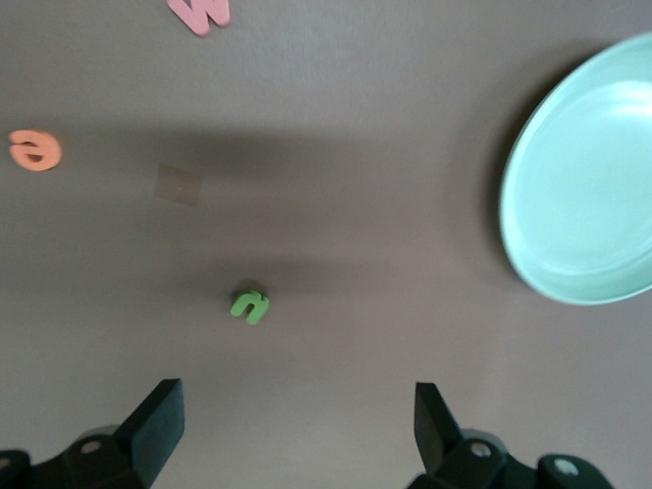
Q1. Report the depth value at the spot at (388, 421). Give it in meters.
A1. Roughly 0.378 meters.

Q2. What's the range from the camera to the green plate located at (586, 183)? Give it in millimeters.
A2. Roughly 304 millimeters.

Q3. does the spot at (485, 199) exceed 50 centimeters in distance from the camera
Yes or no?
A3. No.

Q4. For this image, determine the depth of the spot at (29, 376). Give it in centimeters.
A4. Roughly 31.8 centimeters.

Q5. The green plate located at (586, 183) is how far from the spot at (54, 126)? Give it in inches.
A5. Roughly 15.1 inches.

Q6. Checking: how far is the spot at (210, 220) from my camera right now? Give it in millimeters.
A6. Roughly 288 millimeters.

